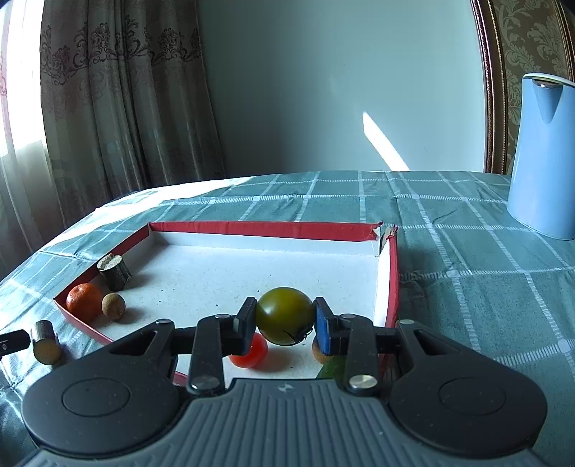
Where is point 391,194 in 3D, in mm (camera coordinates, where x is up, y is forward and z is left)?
(73, 418, -176)

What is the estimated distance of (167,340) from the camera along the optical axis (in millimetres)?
75

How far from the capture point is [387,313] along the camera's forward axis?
0.166 m

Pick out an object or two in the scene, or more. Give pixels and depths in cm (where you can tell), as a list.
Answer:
- blue kettle (542, 158)
- green fruit (284, 316): 11.6 cm
- red tray (258, 228): 30.2 cm
- red tomato (251, 354)

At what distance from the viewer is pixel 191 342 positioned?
0.085 meters

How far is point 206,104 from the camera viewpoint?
119.4 centimetres

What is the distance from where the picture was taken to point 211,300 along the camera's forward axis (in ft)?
0.796

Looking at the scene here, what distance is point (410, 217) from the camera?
0.338 meters

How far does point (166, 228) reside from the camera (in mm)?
347

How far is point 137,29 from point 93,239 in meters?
0.921

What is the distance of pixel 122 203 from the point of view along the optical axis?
622 mm

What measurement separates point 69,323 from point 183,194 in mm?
406

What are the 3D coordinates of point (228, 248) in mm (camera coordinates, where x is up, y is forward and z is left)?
(-11, 320, 67)

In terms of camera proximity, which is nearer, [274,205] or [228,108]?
[274,205]

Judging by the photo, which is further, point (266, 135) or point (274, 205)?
point (266, 135)

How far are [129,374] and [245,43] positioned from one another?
132.6cm

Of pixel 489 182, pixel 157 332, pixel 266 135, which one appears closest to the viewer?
pixel 157 332

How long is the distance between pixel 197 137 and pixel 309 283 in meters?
1.242
